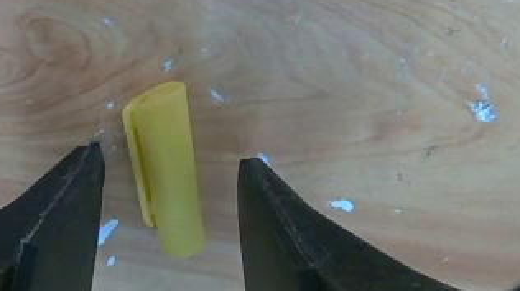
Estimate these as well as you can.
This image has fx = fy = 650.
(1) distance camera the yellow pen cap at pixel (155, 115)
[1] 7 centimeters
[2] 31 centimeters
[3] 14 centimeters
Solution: [3]
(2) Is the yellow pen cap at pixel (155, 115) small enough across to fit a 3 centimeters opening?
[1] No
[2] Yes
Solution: [2]
